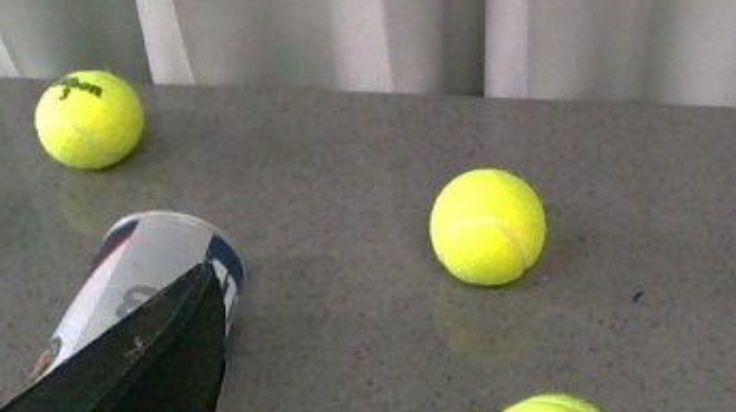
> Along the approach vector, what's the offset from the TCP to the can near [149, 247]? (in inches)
9.8 in
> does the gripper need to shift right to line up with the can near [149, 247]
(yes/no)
no
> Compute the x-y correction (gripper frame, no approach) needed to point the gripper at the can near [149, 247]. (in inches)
left 7.0 in; down 7.9 in
